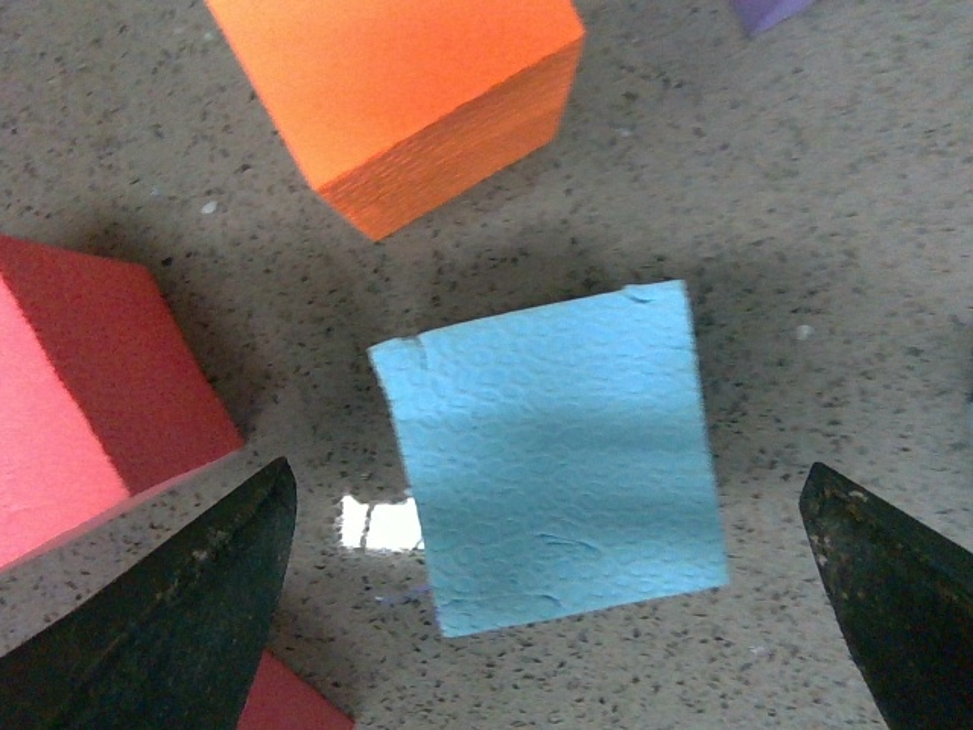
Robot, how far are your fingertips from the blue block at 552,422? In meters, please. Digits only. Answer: 0.016
